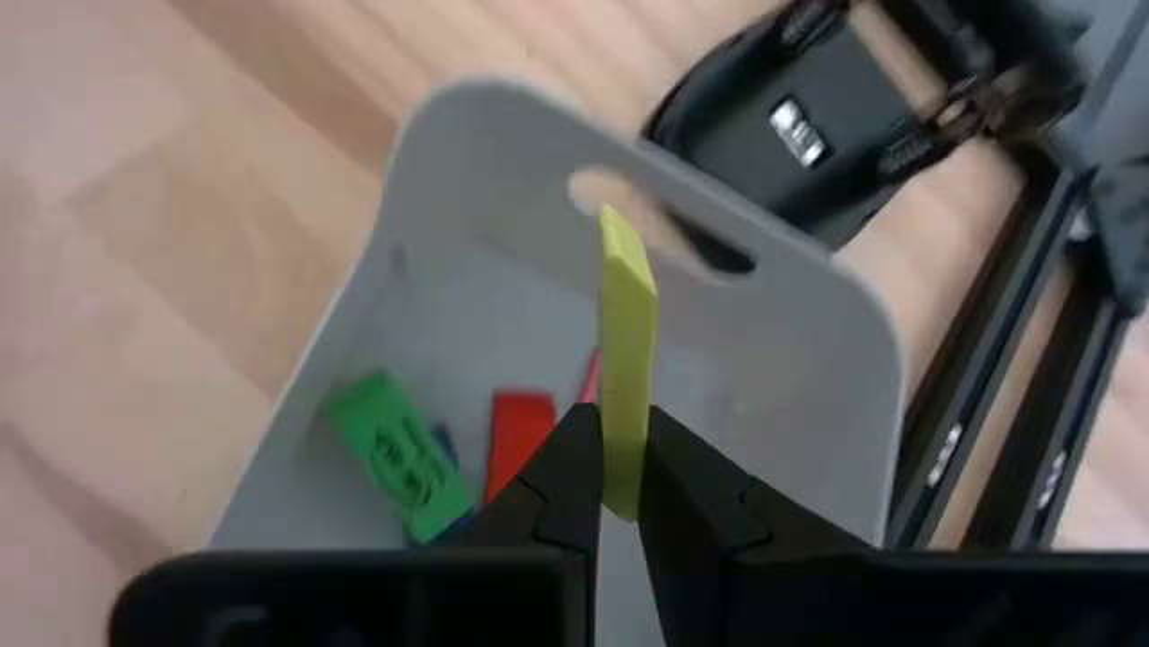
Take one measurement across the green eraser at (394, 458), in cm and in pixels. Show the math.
Actual size ≈ 2.0 cm
Edge pixels: (370, 475), (431, 433)
Size in the image = √((431 - 370)² + (475 - 433)²) = 74 px
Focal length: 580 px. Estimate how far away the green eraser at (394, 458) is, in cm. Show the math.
Depth = focal length × actual size / size in the image = 580 × 2.0 / 74 = 15.7 cm
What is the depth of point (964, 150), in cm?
31.3
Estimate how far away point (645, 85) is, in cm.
25.0
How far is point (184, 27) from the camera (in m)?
0.190
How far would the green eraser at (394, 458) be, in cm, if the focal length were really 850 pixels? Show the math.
Depth = focal length × actual size / size in the image = 850 × 2.0 / 74 = 23.0 cm
